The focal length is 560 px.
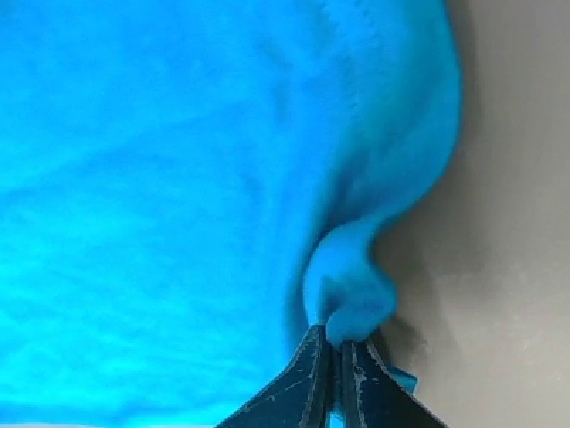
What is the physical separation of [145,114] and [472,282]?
0.299ft

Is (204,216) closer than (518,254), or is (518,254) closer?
(518,254)

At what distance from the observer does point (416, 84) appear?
11.0 centimetres

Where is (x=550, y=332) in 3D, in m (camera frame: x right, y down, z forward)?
(0.070, 0.031, 0.138)

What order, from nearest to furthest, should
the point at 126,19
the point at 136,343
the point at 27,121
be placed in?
the point at 126,19 → the point at 27,121 → the point at 136,343

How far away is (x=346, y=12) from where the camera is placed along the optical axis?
0.11 meters

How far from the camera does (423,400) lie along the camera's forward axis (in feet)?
0.58

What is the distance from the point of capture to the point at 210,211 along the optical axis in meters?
0.15

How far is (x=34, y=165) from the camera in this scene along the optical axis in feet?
0.54

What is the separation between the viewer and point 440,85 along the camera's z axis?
10.9 centimetres

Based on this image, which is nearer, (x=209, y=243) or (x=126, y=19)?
(x=126, y=19)

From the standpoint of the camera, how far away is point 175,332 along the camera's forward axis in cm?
19.8

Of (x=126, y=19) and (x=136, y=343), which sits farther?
(x=136, y=343)

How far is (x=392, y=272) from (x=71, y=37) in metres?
0.09

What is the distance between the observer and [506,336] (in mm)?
145

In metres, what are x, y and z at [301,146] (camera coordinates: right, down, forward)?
(0.004, -0.015, 0.128)

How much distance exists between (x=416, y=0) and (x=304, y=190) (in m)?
0.05

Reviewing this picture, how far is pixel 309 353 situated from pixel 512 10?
77 millimetres

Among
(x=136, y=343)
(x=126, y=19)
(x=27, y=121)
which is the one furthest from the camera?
(x=136, y=343)

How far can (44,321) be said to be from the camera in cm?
22.1

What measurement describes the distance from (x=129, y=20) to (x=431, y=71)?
2.53 inches

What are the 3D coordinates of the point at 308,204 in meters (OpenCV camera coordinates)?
(0.006, -0.002, 0.136)

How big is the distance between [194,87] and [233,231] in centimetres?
4.3
